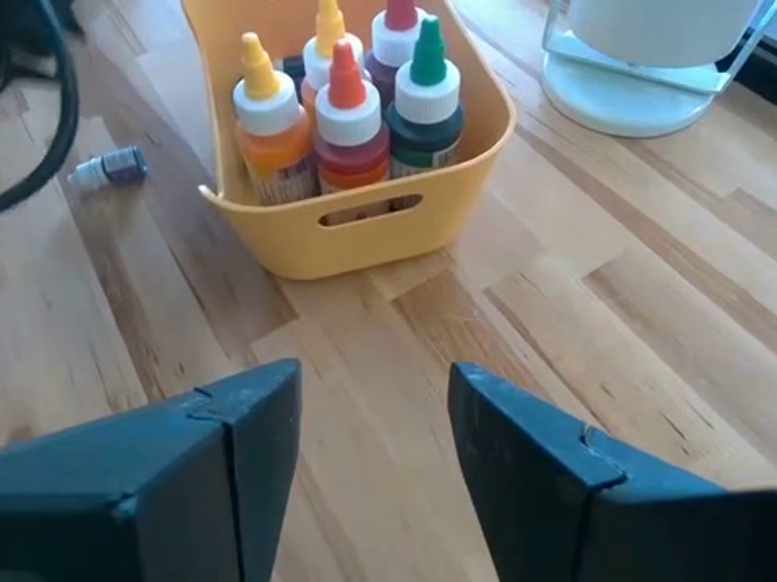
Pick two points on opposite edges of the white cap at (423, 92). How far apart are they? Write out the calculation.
Real size ≈ 2.6 cm
Edges: (395, 92), (458, 92)
Size in the image = 458 − 395 = 63 px
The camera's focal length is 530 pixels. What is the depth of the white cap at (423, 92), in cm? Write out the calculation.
Distance = focal length × real size / size in the image = 530 × 2.6 / 63 = 21.9 cm
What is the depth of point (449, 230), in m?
0.271
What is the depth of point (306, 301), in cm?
28.6
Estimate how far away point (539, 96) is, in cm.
35.0
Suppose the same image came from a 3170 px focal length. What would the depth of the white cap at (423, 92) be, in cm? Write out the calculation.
Distance = focal length × real size / size in the image = 3170 × 2.6 / 63 = 130.8 cm
